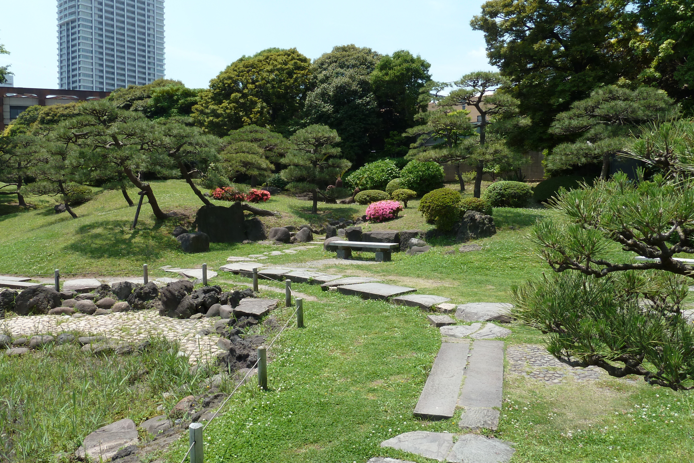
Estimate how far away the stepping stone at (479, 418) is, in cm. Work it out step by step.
Opposite edges: (461, 417), (498, 419)
Actual span ~ 33.1 cm
Apparent span = sqrt((498 - 461)**2 + (419 - 417)**2) = 37 px
Focal length ~ 470 px
Depth = focal length * actual span / apparent span = 470 * 33.1 / 37 = 420.5 cm
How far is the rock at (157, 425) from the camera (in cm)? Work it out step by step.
Opposite edges: (142, 428), (167, 416)
Actual span ~ 27.1 cm
Apparent span = sqrt((167 - 142)**2 + (428 - 416)**2) = 28 px
Depth = focal length * actual span / apparent span = 470 * 27.1 / 28 = 454.9 cm
